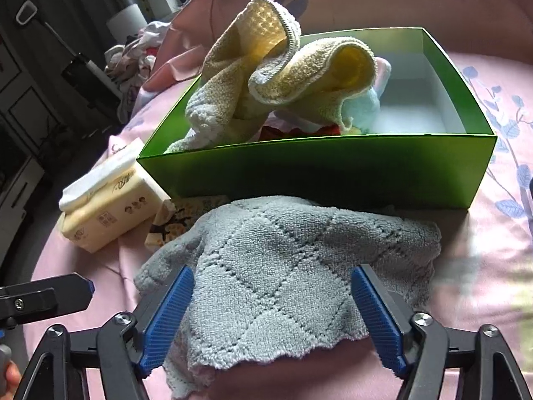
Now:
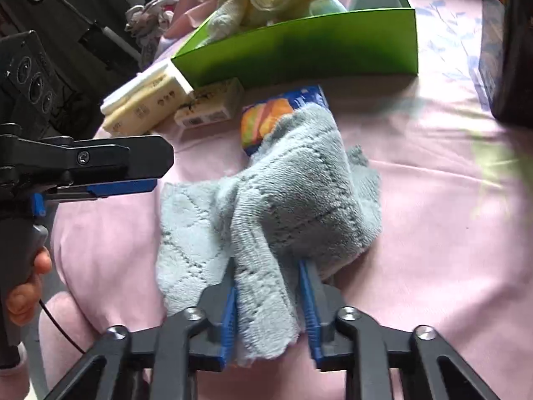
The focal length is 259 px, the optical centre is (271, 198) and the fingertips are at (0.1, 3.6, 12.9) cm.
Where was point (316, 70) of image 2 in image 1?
[337, 198]
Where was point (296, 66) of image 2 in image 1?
[310, 191]
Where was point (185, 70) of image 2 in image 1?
[156, 174]
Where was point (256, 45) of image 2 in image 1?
[252, 163]
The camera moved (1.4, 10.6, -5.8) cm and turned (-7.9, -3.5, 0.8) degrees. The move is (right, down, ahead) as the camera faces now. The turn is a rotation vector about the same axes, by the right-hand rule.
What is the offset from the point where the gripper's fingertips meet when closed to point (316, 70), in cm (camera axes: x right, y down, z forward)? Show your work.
Same point in image 1: (337, 198)
Lens distortion: too large to triangulate
Depth by eye ≈ 23.9 cm
Right of the camera ≈ 4.5 cm
Down from the camera ≈ -13.1 cm
From the fingertips = (right, down, depth) − fingertips = (4.5, -13.1, 23.9) − (0.1, 3.6, 12.9) = (4.4, -16.7, 11.0) cm
Would closing now pinch that exact spot? no
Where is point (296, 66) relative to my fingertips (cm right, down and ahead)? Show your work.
Same point in image 1: (310, 191)
Lens distortion: too large to triangulate
Depth by eye ≈ 24.0 cm
Right of the camera ≈ 2.5 cm
Down from the camera ≈ -13.6 cm
From the fingertips = (right, down, depth) − fingertips = (2.5, -13.6, 24.0) − (0.1, 3.6, 12.9) = (2.4, -17.2, 11.1) cm
Would closing now pinch that exact spot? no
